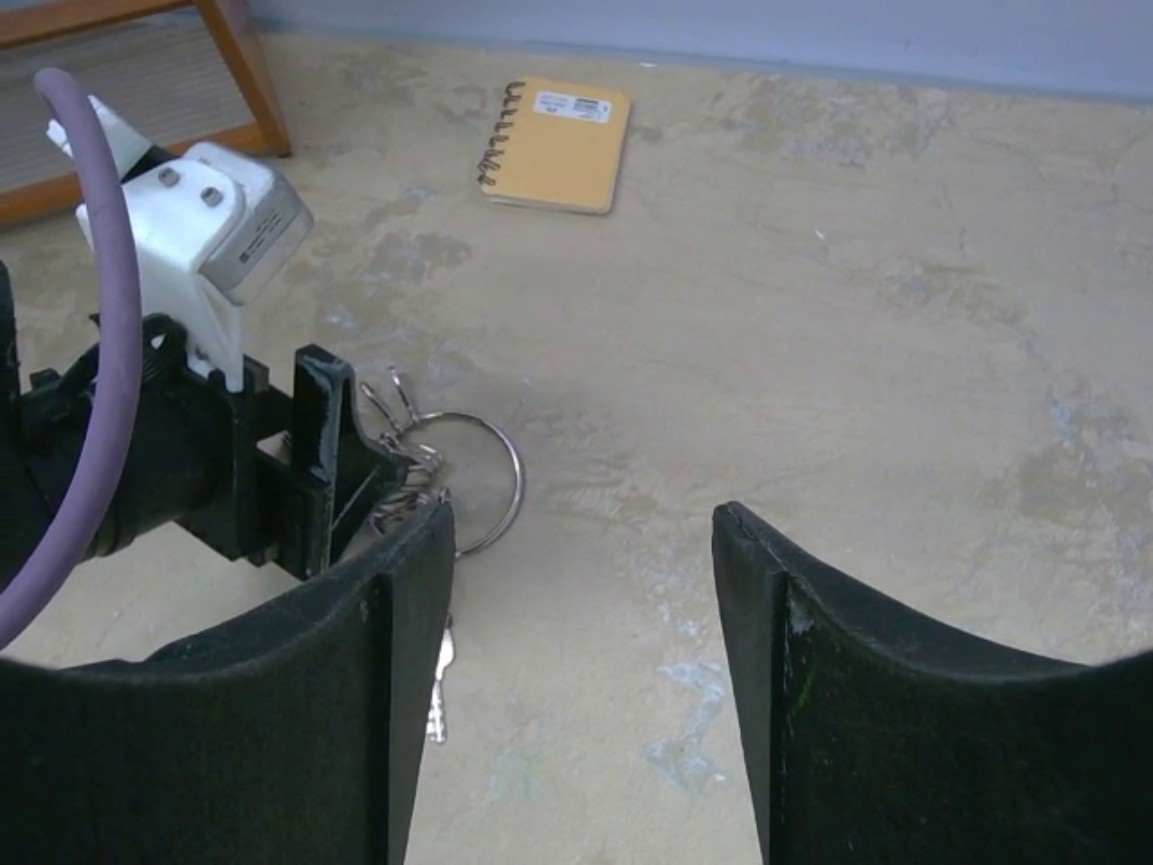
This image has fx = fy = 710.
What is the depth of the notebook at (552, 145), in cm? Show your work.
Real size ≈ 8.5 cm
Edge pixels: (492, 136), (620, 156)
Apparent size = √((620 − 492)² + (156 − 136)²) = 130 px
Distance = focal length × real size / apparent size = 710 × 8.5 / 130 = 46.4 cm
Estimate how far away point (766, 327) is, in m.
0.41
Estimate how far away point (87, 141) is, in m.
0.17
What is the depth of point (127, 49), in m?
0.51
